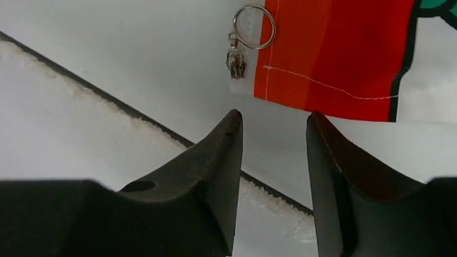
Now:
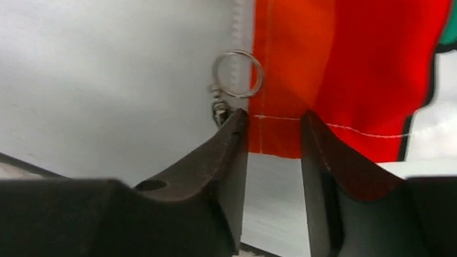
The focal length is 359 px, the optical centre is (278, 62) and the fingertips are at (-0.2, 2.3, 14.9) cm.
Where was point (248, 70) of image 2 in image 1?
[261, 24]
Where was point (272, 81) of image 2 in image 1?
[280, 37]
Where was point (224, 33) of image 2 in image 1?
out of view
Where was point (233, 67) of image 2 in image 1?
[248, 20]
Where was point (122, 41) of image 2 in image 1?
out of view
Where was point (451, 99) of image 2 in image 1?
[439, 65]
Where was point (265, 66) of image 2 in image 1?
[275, 21]
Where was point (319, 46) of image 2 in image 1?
[320, 4]
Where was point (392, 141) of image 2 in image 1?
[382, 102]
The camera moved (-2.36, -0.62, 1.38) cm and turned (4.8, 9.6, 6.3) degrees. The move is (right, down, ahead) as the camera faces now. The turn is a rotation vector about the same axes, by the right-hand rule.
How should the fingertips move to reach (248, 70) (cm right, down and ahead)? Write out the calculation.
In image 1: (261, 24)
Lens distortion: small
Corrected for the turn = (261, 24) rotated by (-4.8, -9.6, -6.3) degrees = (197, 59)
Parallax in x = 197 - 248 = -51 px
Pixels from centre = 197 - 278 = -81 px
Depth = (focal length * move right - pixels from centre * move ahead) / parallax = (359 * (-2.36) - (-81) * 1.38) / (-51) = (-847.24 - (-111.78)) / (-51) = -735.46 / (-51) = 14.4 cm
Right of the camera = (x - centre x) * depth / focal length = (248 - 278) * 14.4 / 359 = -1.2 cm
Down from the camera = (y - centre y) * depth / focal length = (70 - 62) * 14.4 / 359 = 0.3 cm
Offset = (right, down, depth) - fingertips = (-1.2, 0.3, 14.4) - (-0.2, 2.3, 14.9) = (-1.0, -2.0, -0.5) cm
Would closing now pinch that exact spot? maybe
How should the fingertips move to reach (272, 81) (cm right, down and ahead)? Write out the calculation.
In image 1: (280, 37)
Lens distortion: small
Corrected for the turn = (280, 37) rotated by (-4.8, -9.6, -6.3) degrees = (218, 70)
Parallax in x = 218 - 272 = -54 px
Pixels from centre = 218 - 278 = -60 px
Depth = (focal length * move right - pixels from centre * move ahead) / parallax = (359 * (-2.36) - (-60) * 1.38) / (-54) = (-847.24 - (-82.8)) / (-54) = -764.44 / (-54) = 14.2 cm
Right of the camera = (x - centre x) * depth / focal length = (272 - 278) * 14.2 / 359 = -0.2 cm
Down from the camera = (y - centre y) * depth / focal length = (81 - 62) * 14.2 / 359 = 0.8 cm
Offset = (right, down, depth) - fingertips = (-0.2, 0.8, 14.2) - (-0.2, 2.3, 14.9) = (0.0, -1.5, -0.7) cm
Would closing now pinch that exact spot? maybe
